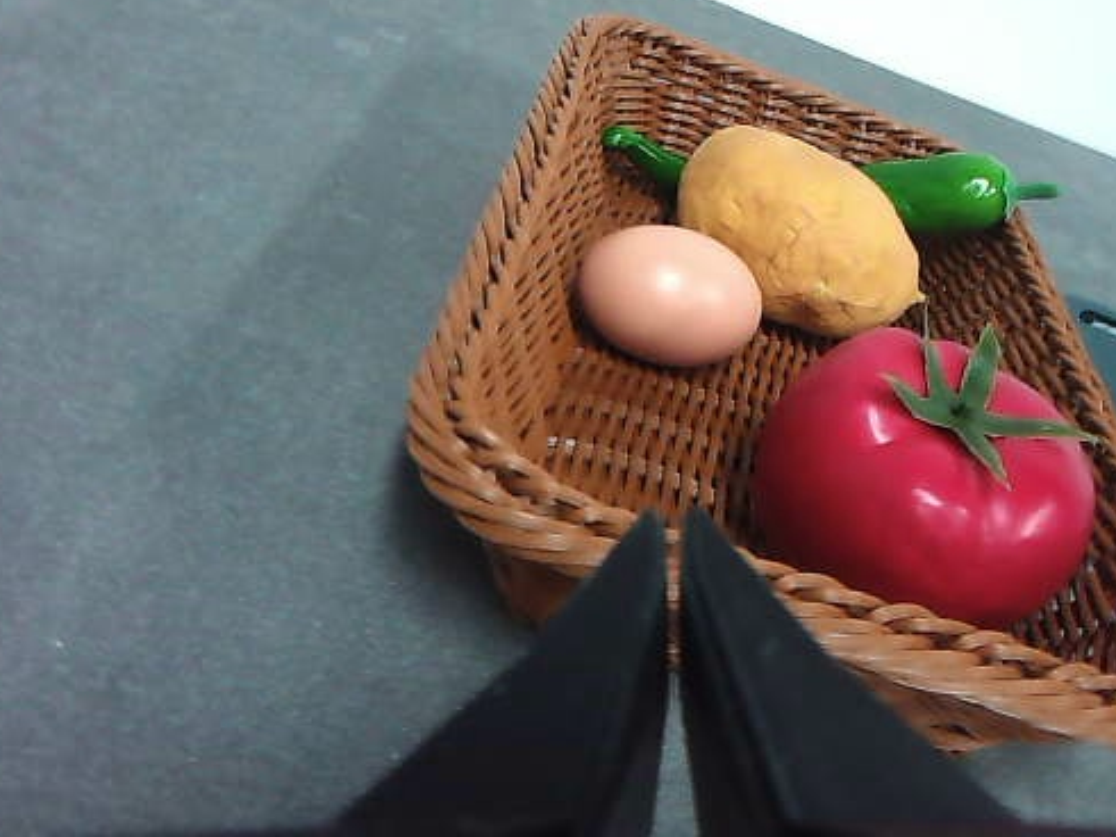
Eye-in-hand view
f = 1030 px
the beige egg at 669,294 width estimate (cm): 5.8
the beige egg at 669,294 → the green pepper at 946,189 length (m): 0.147
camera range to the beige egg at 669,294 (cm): 31.1
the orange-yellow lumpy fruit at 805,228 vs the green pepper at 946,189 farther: green pepper
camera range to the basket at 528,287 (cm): 27.2
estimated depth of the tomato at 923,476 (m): 0.236
